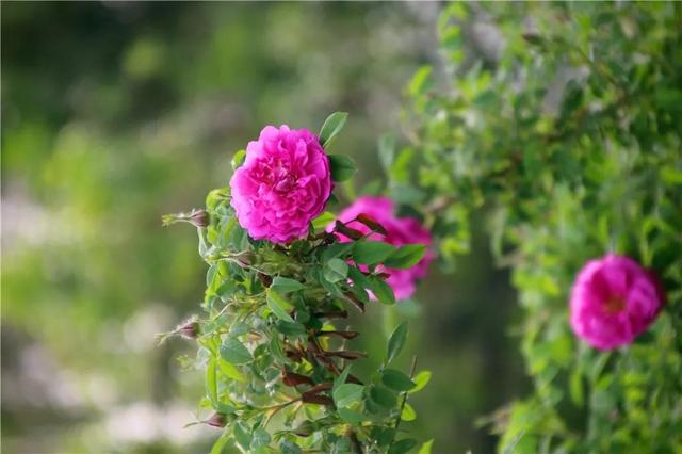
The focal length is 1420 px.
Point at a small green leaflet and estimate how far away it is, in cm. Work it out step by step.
Pixel: (396, 342)
Edges: (388, 362), (405, 322)
Size in the image = √((405 − 388)² + (362 − 322)²) = 43 px
True size ≈ 2.4 cm
Depth = focal length × true size / size in the image = 1420 × 2.4 / 43 = 79.3 cm
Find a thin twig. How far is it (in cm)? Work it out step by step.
Pixel: (404, 402)
Edges: (389, 450), (416, 355)
Size in the image = √((416 − 389)² + (450 − 355)²) = 99 px
True size ≈ 5.4 cm
Depth = focal length × true size / size in the image = 1420 × 5.4 / 99 = 77.5 cm
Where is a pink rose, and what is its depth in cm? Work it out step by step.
Pixel: (281, 184)
Edges: (261, 239), (299, 129)
Size in the image = √((299 − 261)² + (239 − 129)²) = 116 px
True size ≈ 6.1 cm
Depth = focal length × true size / size in the image = 1420 × 6.1 / 116 = 74.7 cm
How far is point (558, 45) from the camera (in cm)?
103.6
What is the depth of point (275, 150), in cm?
75.3
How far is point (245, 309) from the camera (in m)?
0.76
